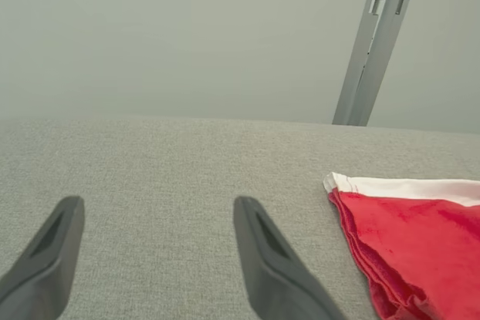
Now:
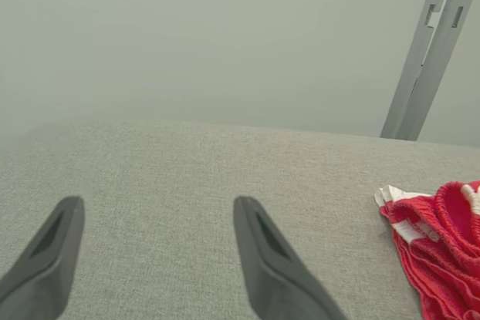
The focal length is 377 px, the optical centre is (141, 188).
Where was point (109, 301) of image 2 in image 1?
hidden
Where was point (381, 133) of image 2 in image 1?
[333, 120]
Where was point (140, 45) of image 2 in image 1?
[90, 38]
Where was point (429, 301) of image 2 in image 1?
[376, 286]
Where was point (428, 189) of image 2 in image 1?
[375, 173]
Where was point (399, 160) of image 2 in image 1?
[346, 145]
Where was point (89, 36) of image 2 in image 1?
[37, 30]
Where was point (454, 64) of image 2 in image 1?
[397, 50]
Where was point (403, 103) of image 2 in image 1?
[351, 90]
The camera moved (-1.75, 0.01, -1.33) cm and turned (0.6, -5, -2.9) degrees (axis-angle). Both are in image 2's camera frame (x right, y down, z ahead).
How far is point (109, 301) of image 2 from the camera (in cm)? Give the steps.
In image 1: hidden, so can't triangulate
Estimated depth: about 25.3 cm
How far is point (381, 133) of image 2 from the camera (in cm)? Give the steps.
In image 1: (333, 120)
Lens distortion: small
Without the rotation = (333, 120) rotated by (-0.6, 5, 2.9) degrees = (379, 132)
Shift in x = 379 - 381 = -2 px, too small to triangulate
Estimated depth: about 74.5 cm
